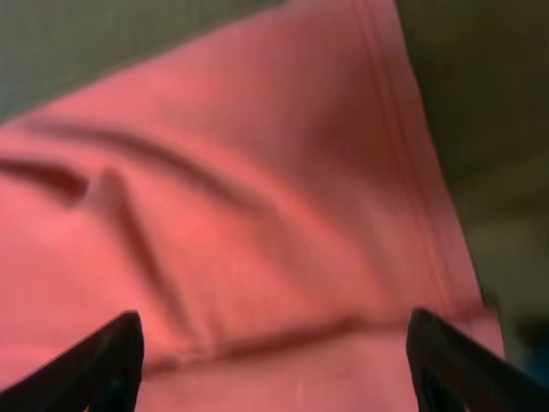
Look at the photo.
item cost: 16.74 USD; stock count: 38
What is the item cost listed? 16.74 USD
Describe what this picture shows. A blurry close-up shows a wrinkled coral-red cloth on a dark surface, with two black gripper tips at the bottom edge.
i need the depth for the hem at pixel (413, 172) That's 18.6 cm.
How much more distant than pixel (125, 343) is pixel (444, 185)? Around 9.9 cm, I think.
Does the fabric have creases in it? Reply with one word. Yes
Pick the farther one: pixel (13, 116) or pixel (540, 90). Looks like pixel (13, 116).
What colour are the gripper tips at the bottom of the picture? The gripper tips are black.
